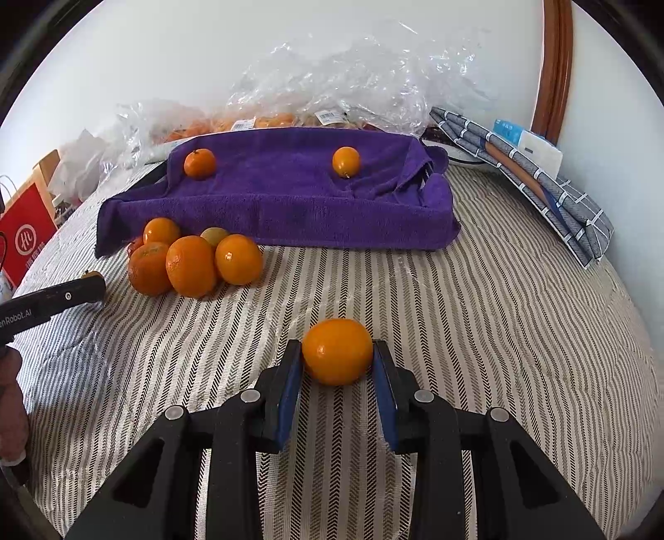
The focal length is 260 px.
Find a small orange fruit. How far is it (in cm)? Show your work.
Location: (337, 347)
Endpoints: (302, 352), (372, 352)
Apparent size = 372 - 302 = 70 px
True size: about 3.0 cm
Distance from the camera = focal length * true size / apparent size = 260 * 3.0 / 70 = 11.1 cm
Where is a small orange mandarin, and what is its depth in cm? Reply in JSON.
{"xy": [160, 229], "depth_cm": 16.6}
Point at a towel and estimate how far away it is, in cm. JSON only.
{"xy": [273, 199], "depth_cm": 16.8}
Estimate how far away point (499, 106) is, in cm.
38.0
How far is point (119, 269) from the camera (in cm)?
17.2
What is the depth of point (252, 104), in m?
0.383
